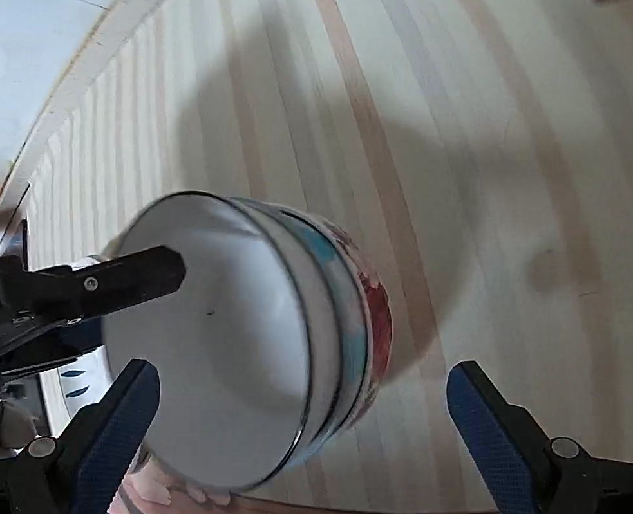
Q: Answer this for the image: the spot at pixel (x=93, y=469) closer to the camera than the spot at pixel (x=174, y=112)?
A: Yes.
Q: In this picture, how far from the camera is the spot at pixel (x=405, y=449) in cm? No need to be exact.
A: Looking through the camera, the spot at pixel (x=405, y=449) is about 19cm away.
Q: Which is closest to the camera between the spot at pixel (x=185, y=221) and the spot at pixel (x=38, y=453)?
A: In the depth comparison of the spot at pixel (x=185, y=221) and the spot at pixel (x=38, y=453), the closer one is the spot at pixel (x=38, y=453).
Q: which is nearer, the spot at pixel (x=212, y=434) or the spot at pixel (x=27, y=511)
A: Of the spot at pixel (x=212, y=434) and the spot at pixel (x=27, y=511), the one in front from the camera's view is the spot at pixel (x=27, y=511).
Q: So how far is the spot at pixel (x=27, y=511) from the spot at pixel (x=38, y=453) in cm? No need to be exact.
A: distance from the spot at pixel (x=27, y=511) to the spot at pixel (x=38, y=453) is roughly 2cm
